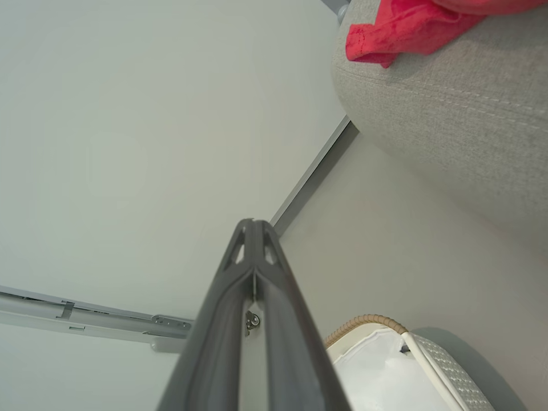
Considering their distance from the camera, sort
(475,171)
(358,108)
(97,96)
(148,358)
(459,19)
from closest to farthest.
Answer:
(459,19), (475,171), (358,108), (97,96), (148,358)

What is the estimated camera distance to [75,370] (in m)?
0.581

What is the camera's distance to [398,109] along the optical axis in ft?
0.855

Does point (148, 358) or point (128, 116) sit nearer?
point (128, 116)

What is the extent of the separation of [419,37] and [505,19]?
0.047 m

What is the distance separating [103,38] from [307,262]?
0.654 meters

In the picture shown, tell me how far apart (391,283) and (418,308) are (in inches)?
2.43

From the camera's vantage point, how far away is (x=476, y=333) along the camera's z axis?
0.412 meters

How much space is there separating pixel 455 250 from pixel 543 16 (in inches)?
15.58

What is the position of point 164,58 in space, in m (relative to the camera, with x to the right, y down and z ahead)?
(-0.208, -0.282, 0.510)

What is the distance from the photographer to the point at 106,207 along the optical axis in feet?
2.042

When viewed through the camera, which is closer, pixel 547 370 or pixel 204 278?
pixel 547 370

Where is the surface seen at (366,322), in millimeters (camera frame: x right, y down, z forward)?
(123, 158, 388)

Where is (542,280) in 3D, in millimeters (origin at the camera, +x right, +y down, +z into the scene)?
(342, 96, 378)

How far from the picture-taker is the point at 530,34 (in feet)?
0.507

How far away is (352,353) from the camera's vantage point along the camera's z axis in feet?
1.411

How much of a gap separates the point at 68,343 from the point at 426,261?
79.9 cm

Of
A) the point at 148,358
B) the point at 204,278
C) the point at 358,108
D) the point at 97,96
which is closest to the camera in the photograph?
the point at 358,108

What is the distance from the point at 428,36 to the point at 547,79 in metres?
0.075

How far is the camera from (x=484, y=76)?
17.9cm

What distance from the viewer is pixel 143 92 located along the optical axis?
527 millimetres

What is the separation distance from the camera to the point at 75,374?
57.6 cm

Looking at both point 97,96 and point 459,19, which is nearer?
point 459,19
